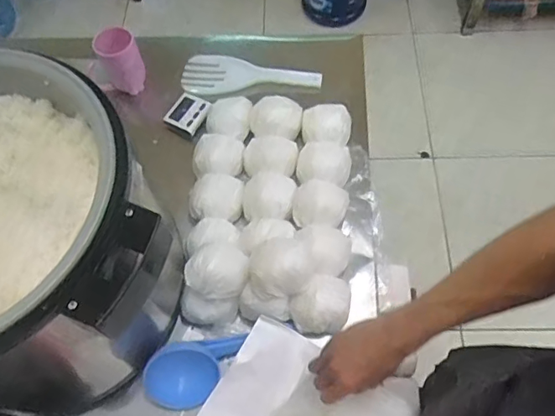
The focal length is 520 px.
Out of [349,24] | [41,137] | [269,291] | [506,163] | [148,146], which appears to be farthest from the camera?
[349,24]

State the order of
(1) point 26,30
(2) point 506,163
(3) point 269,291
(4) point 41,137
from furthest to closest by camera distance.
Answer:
(1) point 26,30 → (2) point 506,163 → (3) point 269,291 → (4) point 41,137

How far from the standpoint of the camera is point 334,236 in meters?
0.777

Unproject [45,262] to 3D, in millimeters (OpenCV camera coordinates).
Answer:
(-274, 64, 613)

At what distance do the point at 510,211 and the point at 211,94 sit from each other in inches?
46.22

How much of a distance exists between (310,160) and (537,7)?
4.915 ft

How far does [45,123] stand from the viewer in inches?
24.34

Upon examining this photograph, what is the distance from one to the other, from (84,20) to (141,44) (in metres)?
1.564

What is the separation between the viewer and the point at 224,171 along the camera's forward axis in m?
0.839

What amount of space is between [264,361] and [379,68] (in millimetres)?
1686

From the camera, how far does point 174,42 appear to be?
3.297 ft

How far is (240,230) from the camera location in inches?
31.33

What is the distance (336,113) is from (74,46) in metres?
0.491

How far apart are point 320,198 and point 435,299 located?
297 millimetres

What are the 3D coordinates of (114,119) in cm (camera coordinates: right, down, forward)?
(-17.1, -9.3, 54.3)

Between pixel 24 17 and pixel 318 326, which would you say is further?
pixel 24 17

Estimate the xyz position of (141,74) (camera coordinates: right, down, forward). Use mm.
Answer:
(-254, -249, 965)

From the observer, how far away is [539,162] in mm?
1646

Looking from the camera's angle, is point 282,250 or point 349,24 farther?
point 349,24

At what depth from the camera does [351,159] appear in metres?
0.862

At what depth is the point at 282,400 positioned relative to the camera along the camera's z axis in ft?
2.258

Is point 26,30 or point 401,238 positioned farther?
point 26,30

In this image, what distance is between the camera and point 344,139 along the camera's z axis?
0.841 metres
